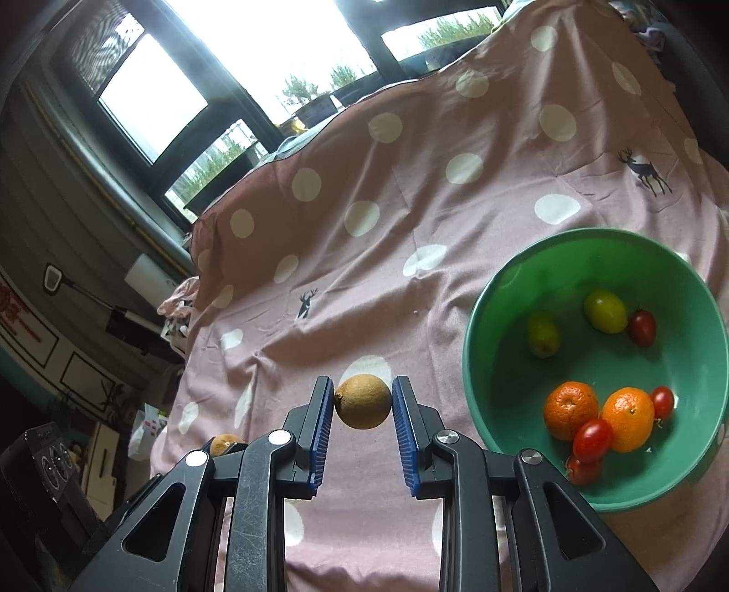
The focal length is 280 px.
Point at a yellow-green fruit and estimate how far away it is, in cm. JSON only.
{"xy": [363, 401], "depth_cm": 11.6}
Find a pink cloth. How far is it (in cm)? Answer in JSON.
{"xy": [436, 177], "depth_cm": 41.4}
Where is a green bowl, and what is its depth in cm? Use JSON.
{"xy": [507, 383], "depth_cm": 19.9}
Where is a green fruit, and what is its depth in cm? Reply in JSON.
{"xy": [542, 334], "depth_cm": 19.1}
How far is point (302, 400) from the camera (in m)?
0.33
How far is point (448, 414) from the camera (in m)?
0.20
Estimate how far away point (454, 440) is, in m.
0.08
